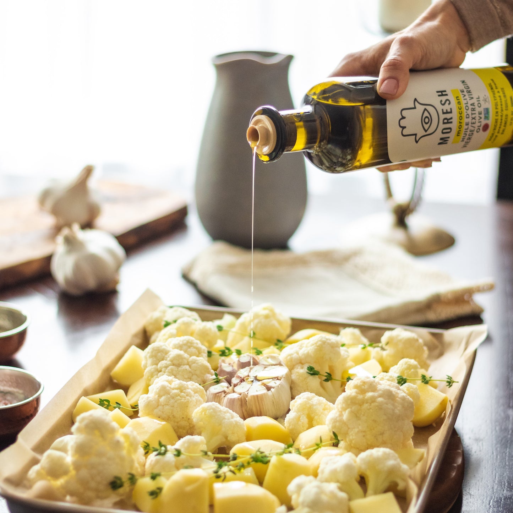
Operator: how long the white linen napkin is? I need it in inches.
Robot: ~12.3 inches
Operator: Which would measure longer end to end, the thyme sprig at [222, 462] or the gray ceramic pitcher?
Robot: the gray ceramic pitcher
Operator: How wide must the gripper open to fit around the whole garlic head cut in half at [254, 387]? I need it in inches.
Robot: ~2.3 inches
